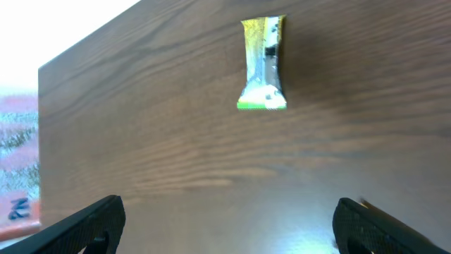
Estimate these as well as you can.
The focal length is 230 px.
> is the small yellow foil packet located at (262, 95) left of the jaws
nope
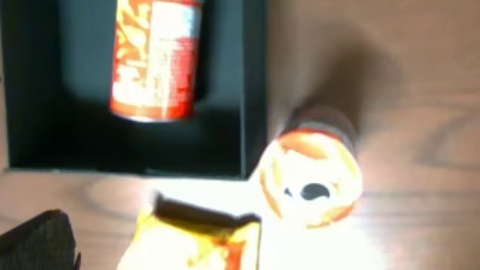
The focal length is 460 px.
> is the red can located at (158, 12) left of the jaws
yep
